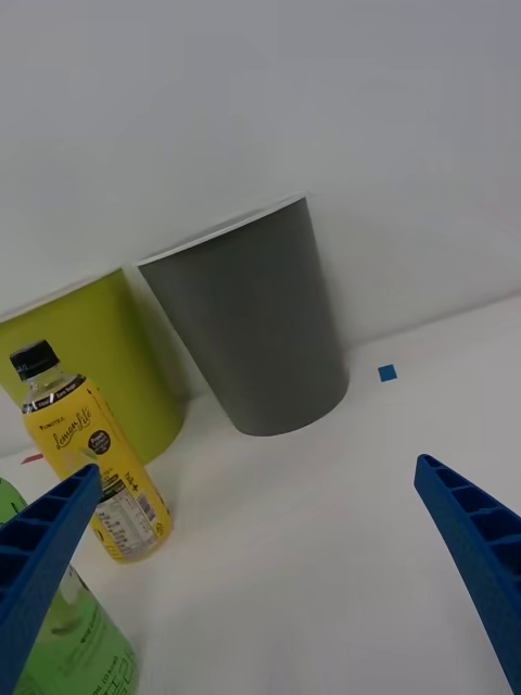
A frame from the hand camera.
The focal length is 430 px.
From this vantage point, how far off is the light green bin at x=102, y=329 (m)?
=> 0.472 m or so.
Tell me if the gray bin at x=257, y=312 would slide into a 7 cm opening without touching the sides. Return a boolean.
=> False
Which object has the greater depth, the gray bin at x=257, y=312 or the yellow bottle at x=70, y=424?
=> That's the gray bin.
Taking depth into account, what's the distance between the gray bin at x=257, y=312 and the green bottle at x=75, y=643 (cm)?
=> Just about 28.9 cm.
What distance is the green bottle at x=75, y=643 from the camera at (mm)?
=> I'd estimate 237 mm.
